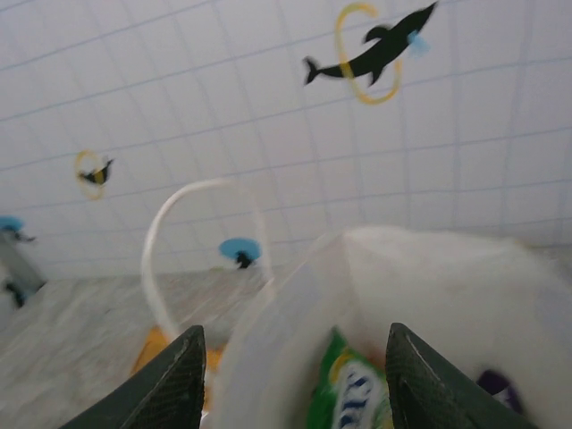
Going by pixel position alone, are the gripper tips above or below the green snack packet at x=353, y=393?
Above.
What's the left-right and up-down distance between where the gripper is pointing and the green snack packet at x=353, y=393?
Right by 4.7 cm / down by 17.3 cm.
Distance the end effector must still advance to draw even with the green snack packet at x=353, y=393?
11.5 cm.
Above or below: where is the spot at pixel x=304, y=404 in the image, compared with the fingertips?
Below.
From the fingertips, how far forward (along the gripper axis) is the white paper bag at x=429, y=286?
14.0 cm.
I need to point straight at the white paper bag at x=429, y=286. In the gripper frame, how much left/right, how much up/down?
Right by 10.0 cm / down by 8.8 cm.
